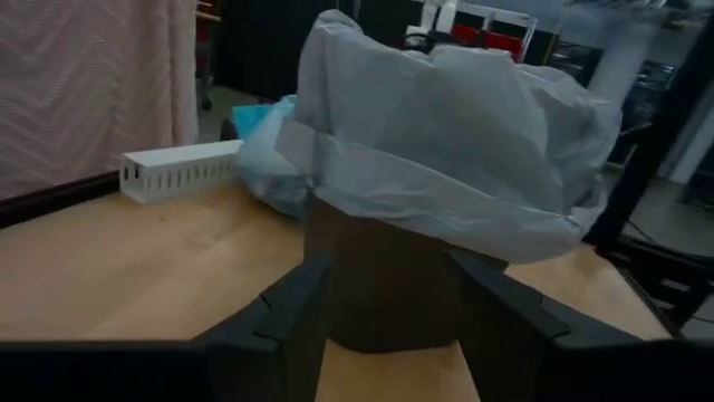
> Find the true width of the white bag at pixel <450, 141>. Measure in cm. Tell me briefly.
Close to 11 cm.
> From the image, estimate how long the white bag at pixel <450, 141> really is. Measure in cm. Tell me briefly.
Somewhere around 21 cm.
